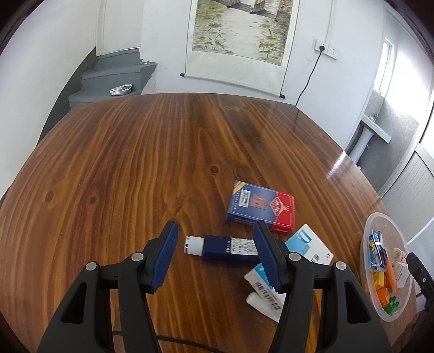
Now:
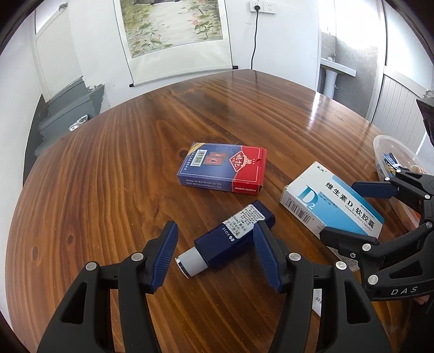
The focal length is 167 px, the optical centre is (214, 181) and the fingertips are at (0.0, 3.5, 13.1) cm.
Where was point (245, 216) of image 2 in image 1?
[246, 244]
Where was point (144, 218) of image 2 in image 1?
[167, 209]
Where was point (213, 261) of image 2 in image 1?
[208, 255]
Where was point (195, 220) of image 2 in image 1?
[206, 226]
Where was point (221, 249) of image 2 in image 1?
[217, 251]
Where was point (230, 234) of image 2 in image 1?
[229, 247]
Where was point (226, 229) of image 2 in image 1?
[229, 242]
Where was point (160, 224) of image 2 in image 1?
[178, 219]
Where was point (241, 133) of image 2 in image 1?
[264, 169]
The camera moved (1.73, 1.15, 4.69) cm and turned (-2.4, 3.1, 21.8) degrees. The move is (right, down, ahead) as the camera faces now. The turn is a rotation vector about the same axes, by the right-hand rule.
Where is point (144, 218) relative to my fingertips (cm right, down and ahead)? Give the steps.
Same point in image 1: (167, 209)
Lens distortion: too large to triangulate
Depth by eye ≈ 16.4 cm
Right of the camera ≈ -7.4 cm
Down from the camera ≈ 3.9 cm
From the fingertips = (right, down, depth) - fingertips = (-7.4, 3.9, 16.4) - (0.0, 3.5, 13.1) = (-7.4, 0.4, 3.3) cm
Would the fingertips close on that exact spot? no
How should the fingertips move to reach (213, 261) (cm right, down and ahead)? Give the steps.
Same point in image 1: (208, 255)
Lens distortion: too large to triangulate
Depth by eye ≈ 11.5 cm
Right of the camera ≈ 0.0 cm
Down from the camera ≈ 6.0 cm
From the fingertips = (right, down, depth) - fingertips = (0.0, 6.0, 11.5) - (0.0, 3.5, 13.1) = (0.0, 2.5, -1.6) cm
Would the fingertips close on that exact spot? no
